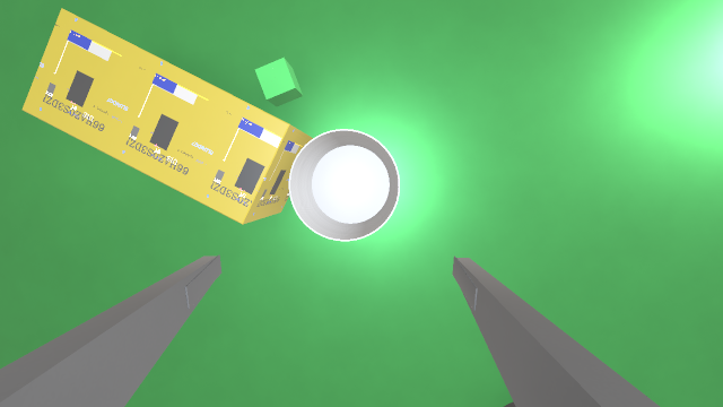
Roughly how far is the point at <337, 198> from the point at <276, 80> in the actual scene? Roughly 13.2 centimeters.
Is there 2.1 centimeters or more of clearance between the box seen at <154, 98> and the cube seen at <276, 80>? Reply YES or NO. NO.
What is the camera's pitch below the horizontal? Roughly 85 deg.
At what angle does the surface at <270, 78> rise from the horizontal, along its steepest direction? Roughly 0 deg.
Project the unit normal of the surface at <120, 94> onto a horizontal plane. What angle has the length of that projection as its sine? Roughly 0 deg.
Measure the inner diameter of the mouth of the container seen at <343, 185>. Roughly 9.6 centimeters.
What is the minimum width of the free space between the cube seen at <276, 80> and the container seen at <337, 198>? Roughly 6.1 centimeters.
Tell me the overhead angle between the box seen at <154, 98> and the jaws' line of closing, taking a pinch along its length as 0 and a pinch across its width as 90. Roughly 27 deg.
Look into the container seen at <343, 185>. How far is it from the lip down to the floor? Roughly 5.9 centimeters.
